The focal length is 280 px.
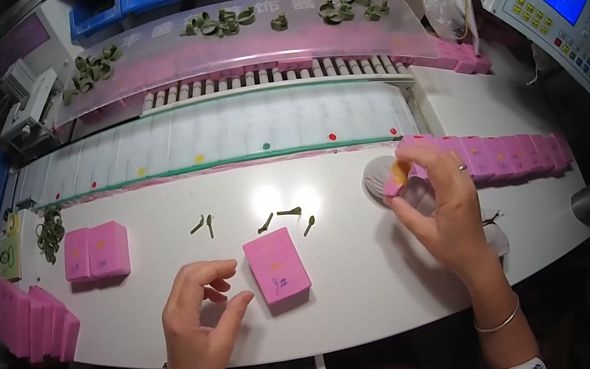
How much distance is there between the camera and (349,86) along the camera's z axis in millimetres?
423

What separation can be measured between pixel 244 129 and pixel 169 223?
0.167m

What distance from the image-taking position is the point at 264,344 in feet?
0.913

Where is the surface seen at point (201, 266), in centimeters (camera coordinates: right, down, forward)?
(-8.2, 7.0, 22.2)

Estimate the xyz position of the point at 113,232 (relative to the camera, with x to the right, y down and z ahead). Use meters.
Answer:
(-0.238, 0.057, 0.298)

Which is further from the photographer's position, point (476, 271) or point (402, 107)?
point (402, 107)

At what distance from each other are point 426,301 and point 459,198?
0.509ft

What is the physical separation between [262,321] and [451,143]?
360mm

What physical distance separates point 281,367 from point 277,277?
17.9 cm

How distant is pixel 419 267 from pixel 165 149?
0.392 metres

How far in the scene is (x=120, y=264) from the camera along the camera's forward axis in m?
0.293

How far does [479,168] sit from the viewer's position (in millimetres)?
344

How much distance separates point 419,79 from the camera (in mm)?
455

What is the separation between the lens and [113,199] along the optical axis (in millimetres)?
354

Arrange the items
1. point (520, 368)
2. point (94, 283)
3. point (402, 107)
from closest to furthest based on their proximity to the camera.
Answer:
point (520, 368)
point (94, 283)
point (402, 107)

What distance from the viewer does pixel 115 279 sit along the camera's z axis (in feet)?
0.958

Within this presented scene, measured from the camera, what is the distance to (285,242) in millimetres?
297

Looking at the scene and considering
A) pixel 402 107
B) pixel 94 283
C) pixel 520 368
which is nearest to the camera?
pixel 520 368

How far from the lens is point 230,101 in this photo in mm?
410

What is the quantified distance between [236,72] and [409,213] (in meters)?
0.355

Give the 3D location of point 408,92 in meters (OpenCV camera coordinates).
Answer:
(0.210, -0.176, 0.465)
